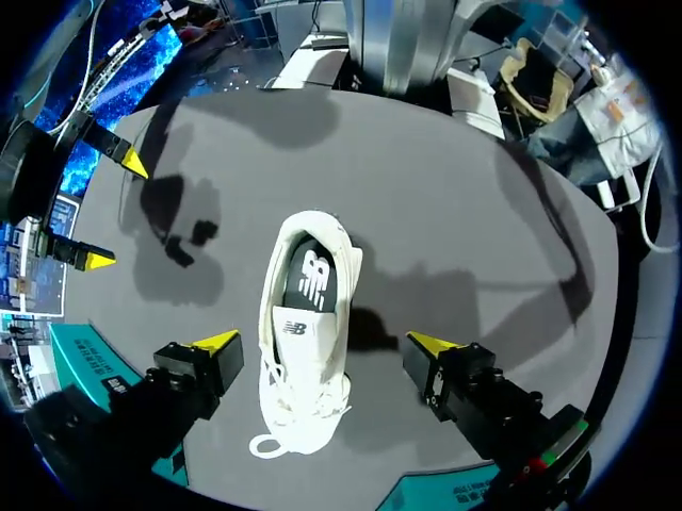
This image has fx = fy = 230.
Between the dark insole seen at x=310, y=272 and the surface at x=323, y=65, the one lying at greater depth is the surface at x=323, y=65.
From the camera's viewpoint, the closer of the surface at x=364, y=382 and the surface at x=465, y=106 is the surface at x=364, y=382.
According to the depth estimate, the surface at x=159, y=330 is 28 centimetres from the camera.
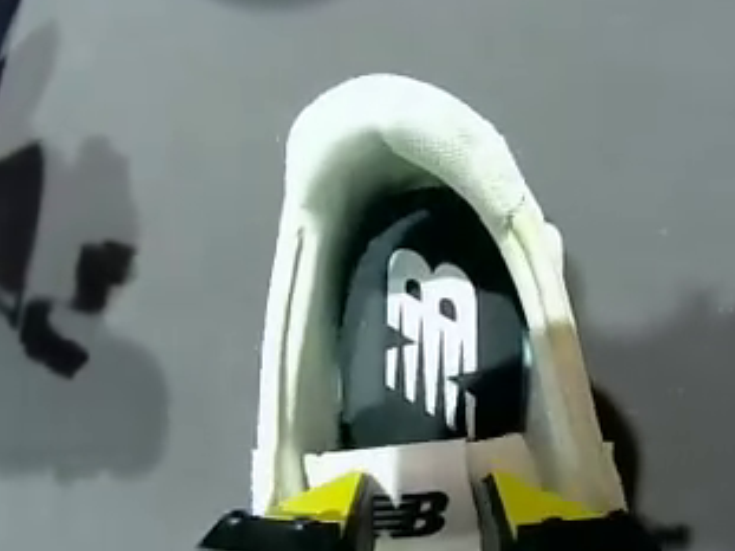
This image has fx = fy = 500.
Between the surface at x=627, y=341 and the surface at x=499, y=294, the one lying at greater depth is the surface at x=627, y=341.
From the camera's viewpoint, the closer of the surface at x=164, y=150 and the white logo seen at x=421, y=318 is the white logo seen at x=421, y=318.
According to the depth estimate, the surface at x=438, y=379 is 15 centimetres from the camera.
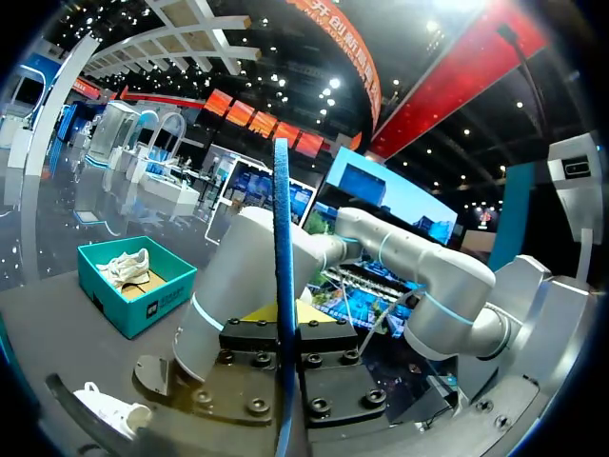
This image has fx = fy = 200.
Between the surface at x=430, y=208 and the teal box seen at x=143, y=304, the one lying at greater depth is the surface at x=430, y=208.
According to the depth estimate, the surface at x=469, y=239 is 501 centimetres from the camera.
